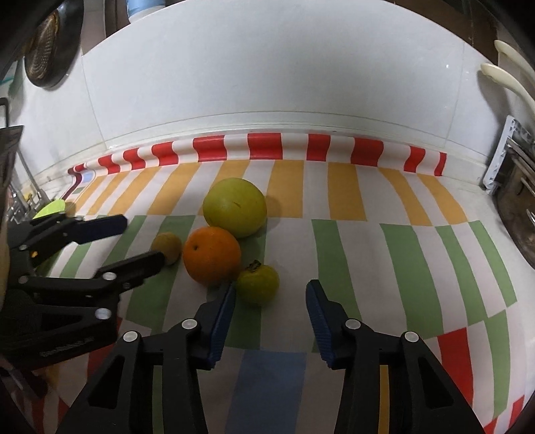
Prompt: is the small green persimmon thinner than 4 centimetres across
Response: yep

Prompt: How far into the scene is the small yellow fruit, counting from the camera, in cm? Round it.
Response: 15 centimetres

Prompt: Which is at less depth: the small green persimmon or the big yellow-green citrus?
Response: the small green persimmon

